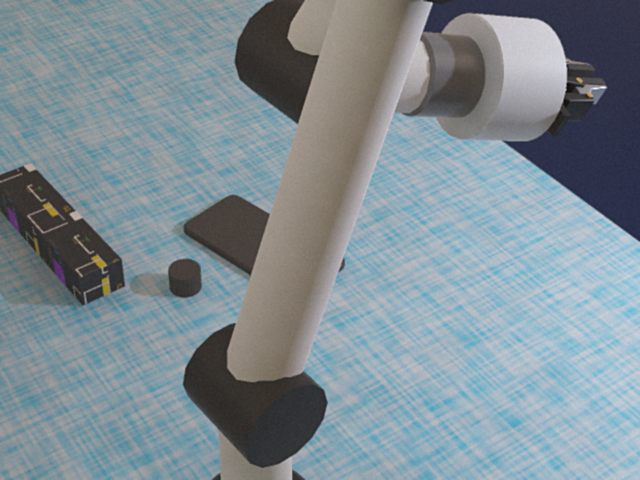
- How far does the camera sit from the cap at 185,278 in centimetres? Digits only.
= 101.7
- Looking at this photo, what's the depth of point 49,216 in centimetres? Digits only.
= 106.0
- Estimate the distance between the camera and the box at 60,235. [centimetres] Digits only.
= 103.9
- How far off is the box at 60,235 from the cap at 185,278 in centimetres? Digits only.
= 12.5
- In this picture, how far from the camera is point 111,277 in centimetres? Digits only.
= 102.1
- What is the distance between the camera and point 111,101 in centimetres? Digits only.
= 127.3
